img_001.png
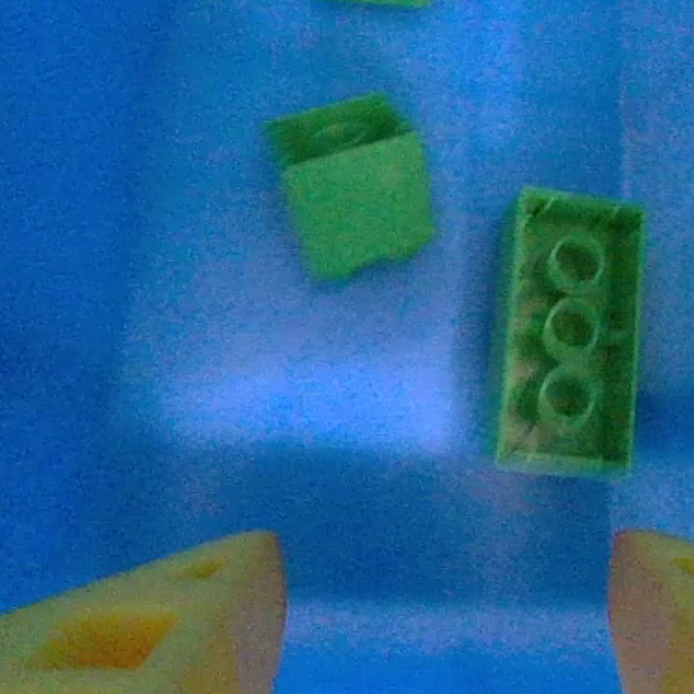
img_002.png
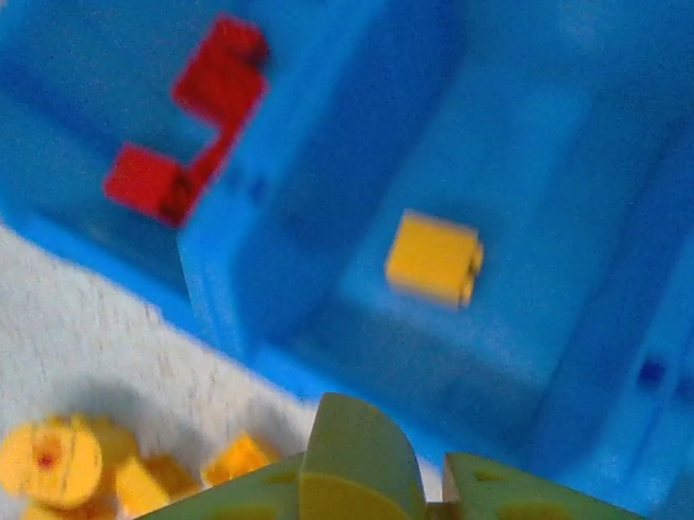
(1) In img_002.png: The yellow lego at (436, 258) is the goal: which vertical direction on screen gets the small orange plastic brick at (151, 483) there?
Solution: Up.
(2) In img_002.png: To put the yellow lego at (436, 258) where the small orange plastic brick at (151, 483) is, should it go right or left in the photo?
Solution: Left.
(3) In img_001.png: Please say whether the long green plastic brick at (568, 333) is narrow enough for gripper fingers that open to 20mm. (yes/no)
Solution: No.
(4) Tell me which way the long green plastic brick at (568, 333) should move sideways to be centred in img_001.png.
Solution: Left.
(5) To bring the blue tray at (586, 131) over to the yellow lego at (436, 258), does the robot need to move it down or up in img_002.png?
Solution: Down.
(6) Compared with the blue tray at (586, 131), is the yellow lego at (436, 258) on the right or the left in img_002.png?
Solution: Left.
